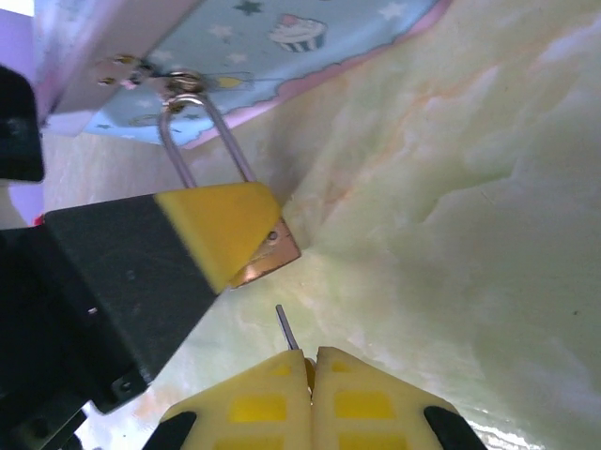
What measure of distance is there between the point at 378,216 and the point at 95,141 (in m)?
0.355

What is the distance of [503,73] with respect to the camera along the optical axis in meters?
0.093

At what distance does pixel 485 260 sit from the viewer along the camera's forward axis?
0.314 feet

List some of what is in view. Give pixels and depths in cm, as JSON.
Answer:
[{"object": "key", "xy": [284, 328], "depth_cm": 15.1}]

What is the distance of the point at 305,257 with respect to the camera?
14.5 centimetres

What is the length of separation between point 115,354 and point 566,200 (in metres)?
0.130

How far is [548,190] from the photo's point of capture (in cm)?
8.6

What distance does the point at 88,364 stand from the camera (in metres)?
0.110

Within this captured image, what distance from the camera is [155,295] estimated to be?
107 millimetres

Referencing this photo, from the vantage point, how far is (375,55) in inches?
4.79

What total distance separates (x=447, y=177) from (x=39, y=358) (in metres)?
0.126

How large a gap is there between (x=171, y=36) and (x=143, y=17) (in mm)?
10

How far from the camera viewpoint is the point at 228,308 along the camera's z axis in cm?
18.7

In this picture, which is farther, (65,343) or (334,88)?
(334,88)

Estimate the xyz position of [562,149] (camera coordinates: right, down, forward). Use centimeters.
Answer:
(6.0, -1.8, 8.3)

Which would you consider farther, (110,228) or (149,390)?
(149,390)

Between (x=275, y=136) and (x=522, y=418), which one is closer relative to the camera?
(x=522, y=418)

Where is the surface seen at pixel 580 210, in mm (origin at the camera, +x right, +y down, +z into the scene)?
(62, -3, 81)
